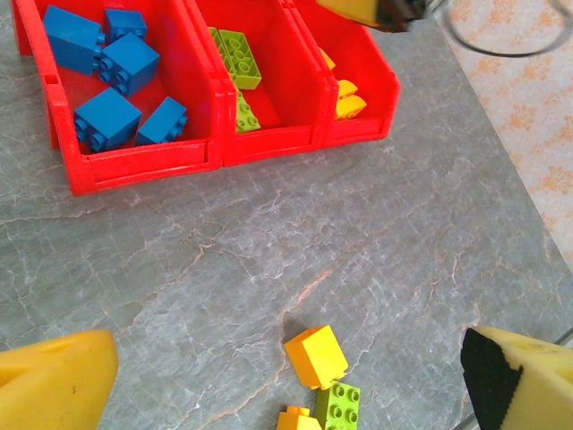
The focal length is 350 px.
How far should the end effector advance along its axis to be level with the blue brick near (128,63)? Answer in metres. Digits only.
0.254
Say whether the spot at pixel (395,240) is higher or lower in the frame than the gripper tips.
higher
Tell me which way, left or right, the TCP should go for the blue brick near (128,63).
left
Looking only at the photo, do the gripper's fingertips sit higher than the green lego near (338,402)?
yes
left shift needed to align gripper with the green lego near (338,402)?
no
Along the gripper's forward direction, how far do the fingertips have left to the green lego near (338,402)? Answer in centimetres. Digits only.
12.6
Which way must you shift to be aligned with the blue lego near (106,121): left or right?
left
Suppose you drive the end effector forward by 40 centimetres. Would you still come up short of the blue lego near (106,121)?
no
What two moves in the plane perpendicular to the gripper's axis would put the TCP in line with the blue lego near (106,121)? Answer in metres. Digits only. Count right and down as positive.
(-0.139, -0.020)
